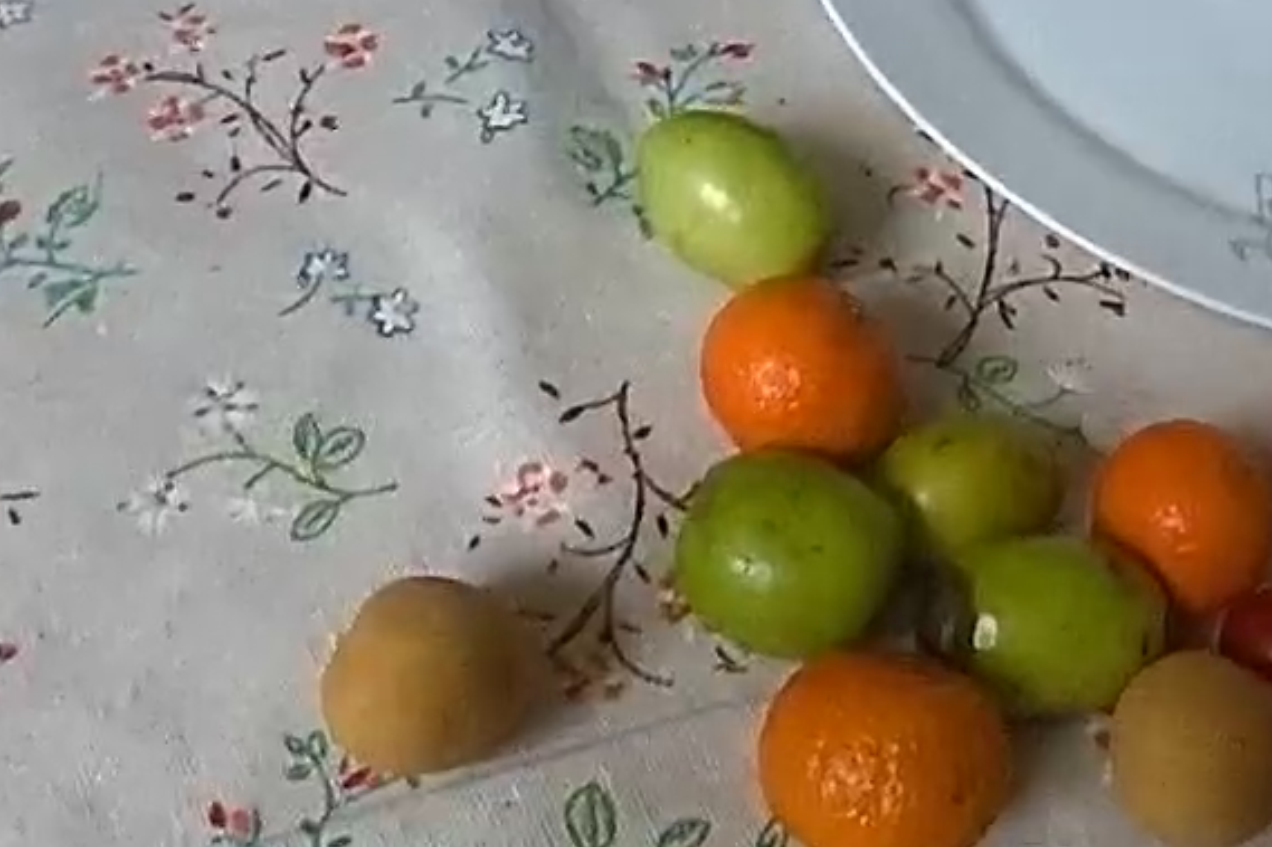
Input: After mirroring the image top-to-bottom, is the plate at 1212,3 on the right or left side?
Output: right
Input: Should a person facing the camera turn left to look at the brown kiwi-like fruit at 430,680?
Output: no
